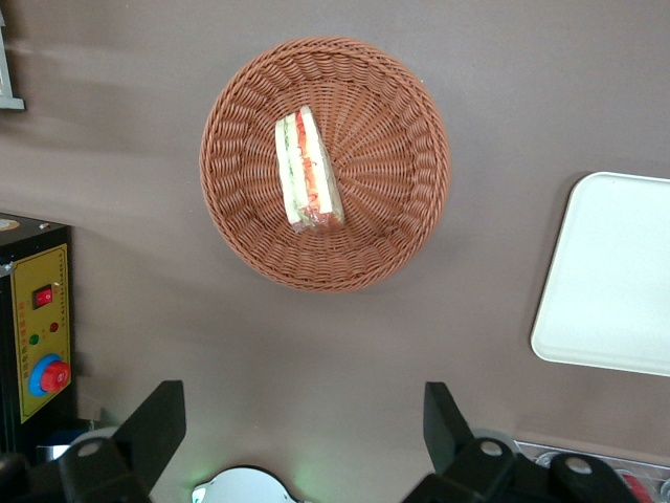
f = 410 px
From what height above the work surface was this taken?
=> The camera is at 534 millimeters.
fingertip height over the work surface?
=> The tips are 394 millimeters up.
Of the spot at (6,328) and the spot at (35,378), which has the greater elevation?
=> The spot at (6,328) is higher.
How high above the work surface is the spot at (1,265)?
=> Its height is 124 millimeters.
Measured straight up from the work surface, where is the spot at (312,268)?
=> It's 32 millimeters up.
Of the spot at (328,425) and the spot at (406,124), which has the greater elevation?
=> The spot at (406,124) is higher.
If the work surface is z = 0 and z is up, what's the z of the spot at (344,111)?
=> Its height is 17 millimeters.
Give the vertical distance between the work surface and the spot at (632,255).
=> It's 0 millimeters up.
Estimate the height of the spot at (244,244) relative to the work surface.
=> Its height is 48 millimeters.
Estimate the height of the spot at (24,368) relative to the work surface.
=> It's 102 millimeters up.
